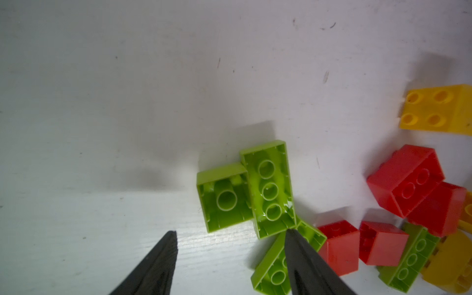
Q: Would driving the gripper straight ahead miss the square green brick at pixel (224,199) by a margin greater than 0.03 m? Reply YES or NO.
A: NO.
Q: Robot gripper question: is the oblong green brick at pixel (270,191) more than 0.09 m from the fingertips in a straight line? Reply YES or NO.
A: NO.
